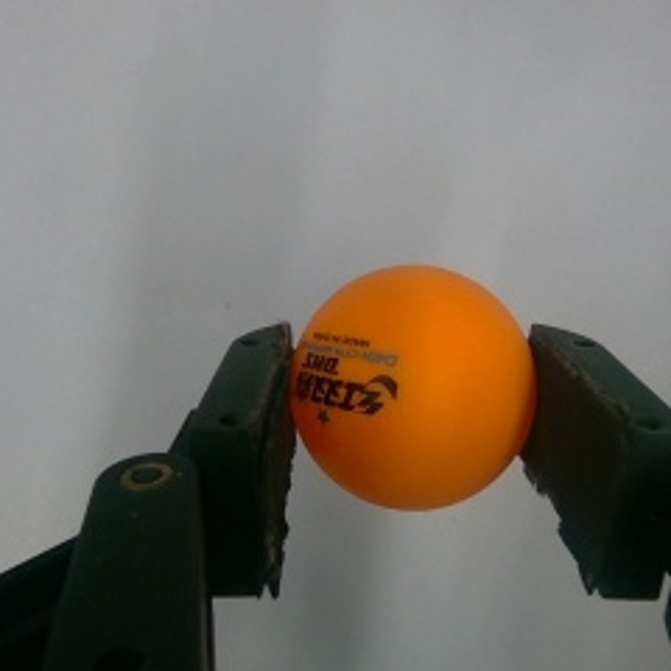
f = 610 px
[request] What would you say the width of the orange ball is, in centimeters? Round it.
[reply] Somewhere near 3 centimeters.
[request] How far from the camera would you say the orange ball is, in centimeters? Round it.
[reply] Approximately 7 centimeters.
